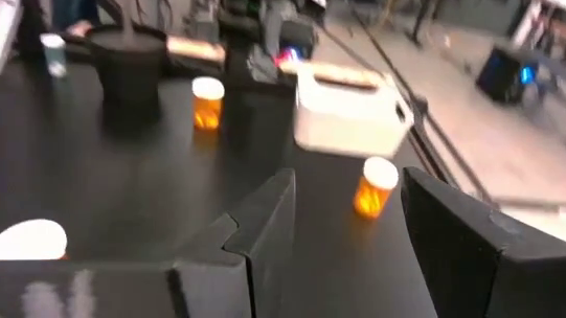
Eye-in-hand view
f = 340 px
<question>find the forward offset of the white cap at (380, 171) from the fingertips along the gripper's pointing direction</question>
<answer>Something like 12.1 inches.</answer>
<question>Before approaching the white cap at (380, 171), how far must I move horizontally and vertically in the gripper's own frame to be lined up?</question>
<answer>Shift 2.6 inches to the right and 6.1 inches down.</answer>
